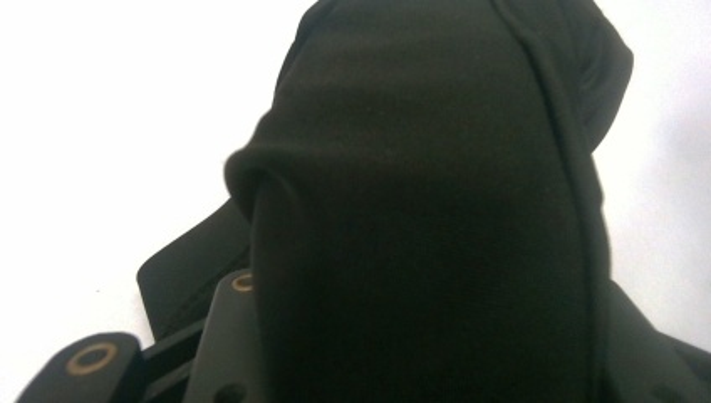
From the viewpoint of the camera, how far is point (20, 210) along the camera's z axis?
0.119m

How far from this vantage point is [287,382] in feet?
0.200

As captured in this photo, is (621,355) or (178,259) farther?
(178,259)

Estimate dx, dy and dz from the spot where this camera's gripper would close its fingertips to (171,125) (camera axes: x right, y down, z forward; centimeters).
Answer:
(-8.2, -3.8, 2.9)

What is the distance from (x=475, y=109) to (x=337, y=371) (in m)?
0.052

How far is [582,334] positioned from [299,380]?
50 mm

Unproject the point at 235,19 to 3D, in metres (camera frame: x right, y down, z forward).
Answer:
(-0.058, -0.088, 0.175)

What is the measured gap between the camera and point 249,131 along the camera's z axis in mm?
147

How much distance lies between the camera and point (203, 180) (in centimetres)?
13.4

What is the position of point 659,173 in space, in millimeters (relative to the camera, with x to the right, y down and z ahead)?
(146, -14, 174)

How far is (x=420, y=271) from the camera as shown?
60mm

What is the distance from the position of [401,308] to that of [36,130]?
0.151m

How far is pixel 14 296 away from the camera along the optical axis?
10.7 centimetres

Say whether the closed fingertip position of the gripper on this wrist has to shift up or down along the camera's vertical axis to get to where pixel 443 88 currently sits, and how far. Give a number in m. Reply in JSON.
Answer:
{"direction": "up", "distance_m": 0.029}

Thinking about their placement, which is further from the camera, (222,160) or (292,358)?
(222,160)

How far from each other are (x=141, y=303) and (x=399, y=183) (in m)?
0.087

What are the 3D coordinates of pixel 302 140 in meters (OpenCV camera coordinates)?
(-0.010, -0.012, 0.072)

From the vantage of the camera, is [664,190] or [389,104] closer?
[389,104]

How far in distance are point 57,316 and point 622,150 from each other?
0.237m

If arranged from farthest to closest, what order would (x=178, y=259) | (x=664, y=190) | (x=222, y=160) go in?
(x=664, y=190)
(x=222, y=160)
(x=178, y=259)

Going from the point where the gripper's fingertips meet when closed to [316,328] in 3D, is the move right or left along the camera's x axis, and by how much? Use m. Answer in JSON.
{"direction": "left", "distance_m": 0.017}

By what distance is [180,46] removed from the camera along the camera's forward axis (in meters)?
0.162

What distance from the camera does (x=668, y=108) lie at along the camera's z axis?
0.197 m

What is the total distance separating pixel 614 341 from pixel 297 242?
61mm

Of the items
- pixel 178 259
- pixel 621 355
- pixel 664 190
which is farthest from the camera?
pixel 664 190

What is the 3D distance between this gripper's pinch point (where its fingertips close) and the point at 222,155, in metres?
0.071

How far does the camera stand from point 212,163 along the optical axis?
13.8cm
